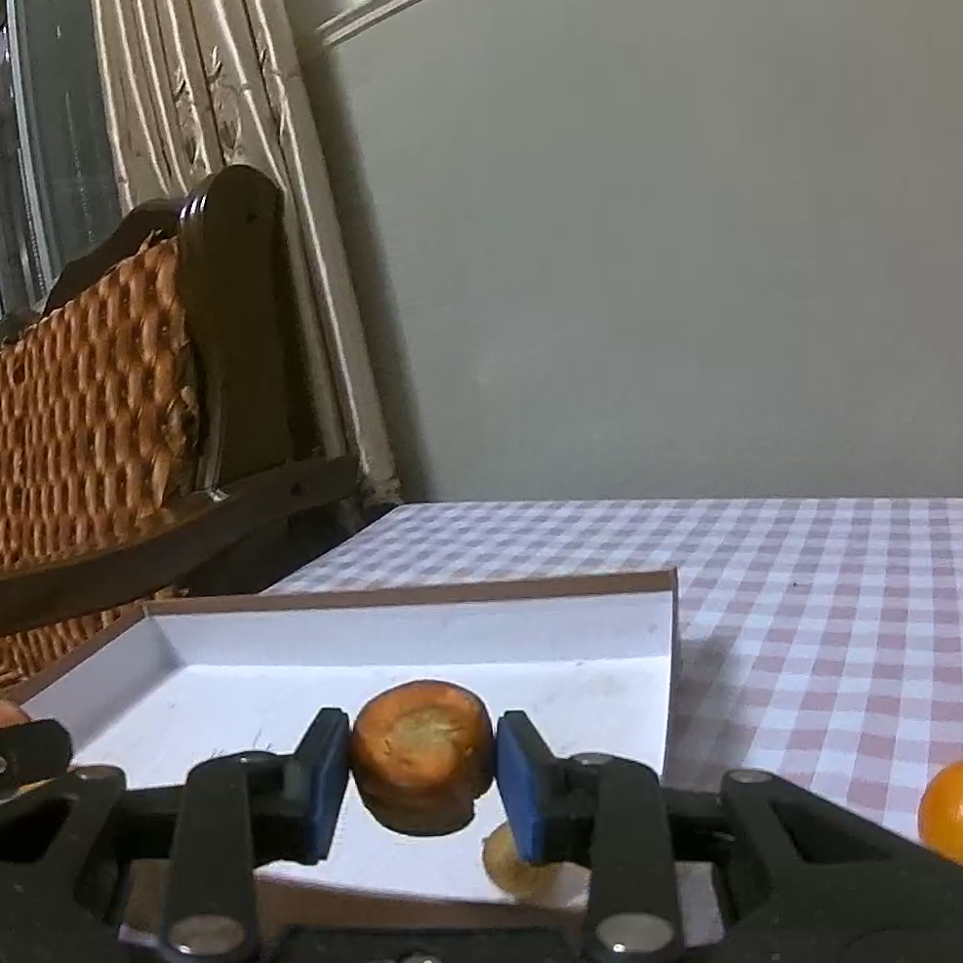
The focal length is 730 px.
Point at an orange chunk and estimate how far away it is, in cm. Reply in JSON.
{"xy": [424, 752], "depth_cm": 12.6}
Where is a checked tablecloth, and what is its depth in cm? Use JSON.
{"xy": [832, 576], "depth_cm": 38.0}
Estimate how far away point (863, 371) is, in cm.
48.2
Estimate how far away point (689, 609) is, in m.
0.387
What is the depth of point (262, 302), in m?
0.710
